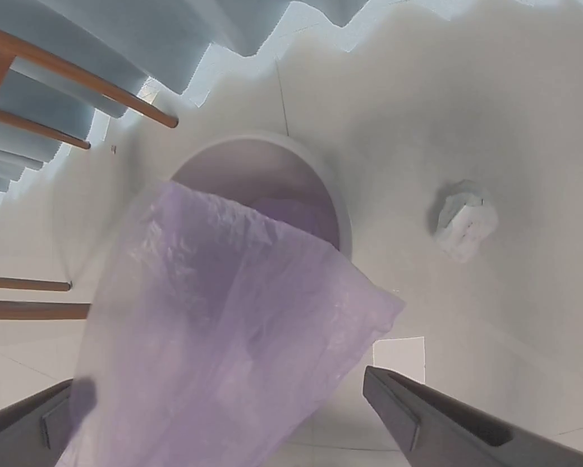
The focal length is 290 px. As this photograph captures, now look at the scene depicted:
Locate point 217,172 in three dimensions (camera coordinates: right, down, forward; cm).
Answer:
(-8.8, -7.4, 34.0)

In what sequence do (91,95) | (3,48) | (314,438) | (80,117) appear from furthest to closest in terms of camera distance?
(80,117) → (91,95) → (314,438) → (3,48)

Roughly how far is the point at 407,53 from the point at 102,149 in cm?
76.5

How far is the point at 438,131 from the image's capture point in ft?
1.453

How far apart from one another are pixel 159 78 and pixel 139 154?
20.7 cm

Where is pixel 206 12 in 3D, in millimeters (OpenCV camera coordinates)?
(-122, -358, 388)

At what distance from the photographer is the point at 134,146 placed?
2.097 feet

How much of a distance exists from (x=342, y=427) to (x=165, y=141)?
67.7 cm

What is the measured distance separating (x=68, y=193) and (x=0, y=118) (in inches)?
12.54

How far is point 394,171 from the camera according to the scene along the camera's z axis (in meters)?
0.460

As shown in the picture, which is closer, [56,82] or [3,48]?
[3,48]

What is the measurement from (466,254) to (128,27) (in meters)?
0.644

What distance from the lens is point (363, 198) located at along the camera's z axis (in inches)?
18.55

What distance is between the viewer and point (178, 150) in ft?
1.954

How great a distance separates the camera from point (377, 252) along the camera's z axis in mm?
457

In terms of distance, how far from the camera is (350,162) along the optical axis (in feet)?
1.583

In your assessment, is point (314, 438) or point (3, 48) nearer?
point (3, 48)

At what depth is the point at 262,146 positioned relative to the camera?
0.944 ft

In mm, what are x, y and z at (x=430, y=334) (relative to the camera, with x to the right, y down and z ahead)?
(214, 149, 419)

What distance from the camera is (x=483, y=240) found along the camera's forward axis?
410mm

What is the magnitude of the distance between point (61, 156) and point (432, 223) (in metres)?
1.034

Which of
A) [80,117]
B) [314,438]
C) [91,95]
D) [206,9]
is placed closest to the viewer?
[206,9]

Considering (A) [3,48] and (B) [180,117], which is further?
(B) [180,117]
